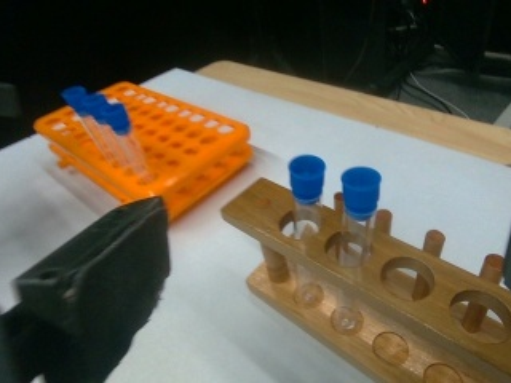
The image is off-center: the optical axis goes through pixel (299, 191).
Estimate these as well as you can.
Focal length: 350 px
I need the 3D location of the blue-capped test tube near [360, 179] in the camera's coordinate frame (x right, y down, z forward). What is it in metres?
=> (0.025, -0.005, 0.143)
